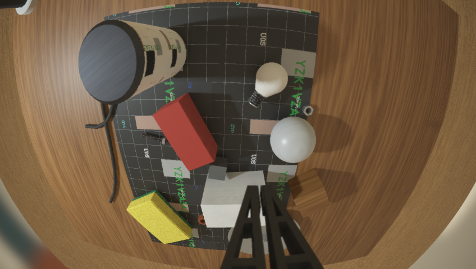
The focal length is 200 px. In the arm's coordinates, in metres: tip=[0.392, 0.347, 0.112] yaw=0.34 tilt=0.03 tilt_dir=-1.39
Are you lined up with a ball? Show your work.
Ball: pixel (293, 139)
Going straight down, the gripper lands at: (247, 99)
Offset right in the picture ≈ 0.049 m
Offset up in the picture ≈ -0.031 m
Picture right, in the arm's axes = (cos(yaw), sin(yaw)) = (cos(0.34), sin(0.34)) = (0.943, 0.333)
Picture up, in the arm's axes = (-sin(yaw), cos(yaw)) = (-0.333, 0.943)
Move = offset right × picture right + offset up × picture up = 0.049 × (0.943, 0.333) + (-0.031) × (-0.333, 0.943) = (0.057, -0.013) m
Goal = tip + move = (0.392, 0.347) + (0.057, -0.013) = (0.449, 0.334) m
Length of the move = √(0.057² + (-0.013)²) = 0.058 m
Lined up (within 0.02 m)? 0.058 ≥ 0.02, so no
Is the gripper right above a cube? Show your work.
Cube: pixel (218, 168)
Going straight down, the gripper lands at: (247, 99)
Offset right in the picture ≈ -0.039 m
Offset up in the picture ≈ -0.092 m
Picture right, in the arm's axes = (cos(yaw), sin(yaw)) = (cos(0.34), sin(0.34)) = (0.943, 0.333)
Picture up, in the arm's axes = (-sin(yaw), cos(yaw)) = (-0.333, 0.943)
Move = offset right × picture right + offset up × picture up = -0.039 × (0.943, 0.333) + (-0.092) × (-0.333, 0.943) = (-0.006, -0.100) m
Goal = tip + move = (0.392, 0.347) + (-0.006, -0.100) = (0.386, 0.247) m
Length of the move = √((-0.006)² + (-0.100)²) = 0.100 m
Lined up (within 0.02 m)? 0.100 ≥ 0.02, so no
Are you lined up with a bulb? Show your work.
Bulb: pixel (268, 82)
Going straight down, the gripper lands at: (247, 99)
Offset right in the picture ≈ 0.021 m
Offset up in the picture ≈ 0.029 m
Picture right, in the arm's axes = (cos(yaw), sin(yaw)) = (cos(0.34), sin(0.34)) = (0.943, 0.333)
Picture up, in the arm's axes = (-sin(yaw), cos(yaw)) = (-0.333, 0.943)
Move = offset right × picture right + offset up × picture up = 0.021 × (0.943, 0.333) + 0.029 × (-0.333, 0.943) = (0.010, 0.034) m
Goal = tip + move = (0.392, 0.347) + (0.010, 0.034) = (0.402, 0.381) m
Length of the move = √(0.010² + 0.034²) = 0.035 m
Lined up (within 0.02 m)? 0.035 ≥ 0.02, so no
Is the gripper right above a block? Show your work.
Block: pixel (187, 132)
Going straight down, the gripper lands at: (247, 99)
Offset right in the picture ≈ -0.072 m
Offset up in the picture ≈ -0.029 m
Picture right, in the arm's axes = (cos(yaw), sin(yaw)) = (cos(0.34), sin(0.34)) = (0.943, 0.333)
Picture up, in the arm's axes = (-sin(yaw), cos(yaw)) = (-0.333, 0.943)
Move = offset right × picture right + offset up × picture up = -0.072 × (0.943, 0.333) + (-0.029) × (-0.333, 0.943) = (-0.058, -0.051) m
Goal = tip + move = (0.392, 0.347) + (-0.058, -0.051) = (0.334, 0.296) m
Length of the move = √((-0.058)² + (-0.051)²) = 0.077 m
Lined up (within 0.02 m)? 0.077 ≥ 0.02, so no
